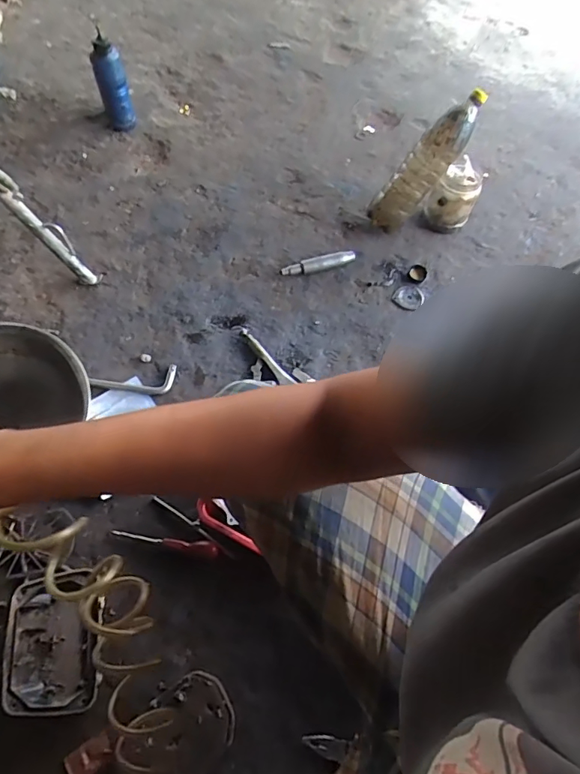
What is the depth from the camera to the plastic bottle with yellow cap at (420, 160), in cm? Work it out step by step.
Edge pixels: (484, 90), (378, 227)
True span across the view ≈ 36.4 cm
Span in the image = √((484 - 378)² + (227 - 90)²) = 173 px
Focal length ≈ 480 px
Distance from the camera = focal length × true span / span in the image = 480 × 36.4 / 173 = 101.0 cm
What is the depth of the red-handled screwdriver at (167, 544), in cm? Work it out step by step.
Edge pixels: (109, 533), (220, 551)
True span across the view ≈ 18.5 cm
Span in the image = √((220 - 109)² + (551 - 533)²) = 112 px
Distance from the camera = focal length × true span / span in the image = 480 × 18.5 / 112 = 79.3 cm
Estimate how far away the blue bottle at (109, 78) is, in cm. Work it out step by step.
Edge pixels: (95, 25), (127, 131)
True span across the view ≈ 27.5 cm
Span in the image = √((127 - 95)² + (131 - 25)²) = 111 px
Distance from the camera = focal length × true span / span in the image = 480 × 27.5 / 111 = 118.9 cm
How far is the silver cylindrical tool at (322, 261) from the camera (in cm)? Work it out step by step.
Edge pixels: (280, 274), (356, 254)
True span across the view ≈ 17.4 cm
Span in the image = √((356 - 280)² + (274 - 254)²) = 79 px
Distance from the camera = focal length × true span / span in the image = 480 × 17.4 / 79 = 105.7 cm
